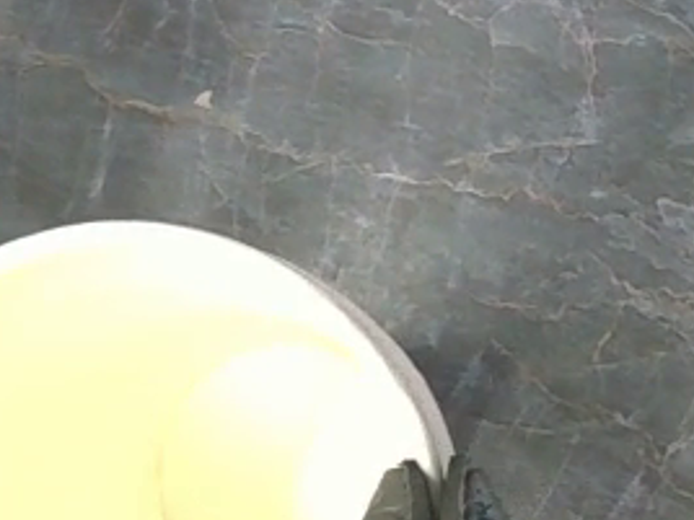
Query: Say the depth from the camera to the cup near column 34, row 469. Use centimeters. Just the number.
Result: 17.6
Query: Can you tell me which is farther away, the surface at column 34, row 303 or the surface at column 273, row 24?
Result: surface at column 273, row 24
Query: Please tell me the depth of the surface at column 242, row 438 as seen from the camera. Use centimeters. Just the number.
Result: 19.4
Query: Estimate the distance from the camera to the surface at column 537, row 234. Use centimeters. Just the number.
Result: 26.8
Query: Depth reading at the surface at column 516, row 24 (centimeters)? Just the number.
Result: 27.5
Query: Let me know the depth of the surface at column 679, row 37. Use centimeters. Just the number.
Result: 26.4
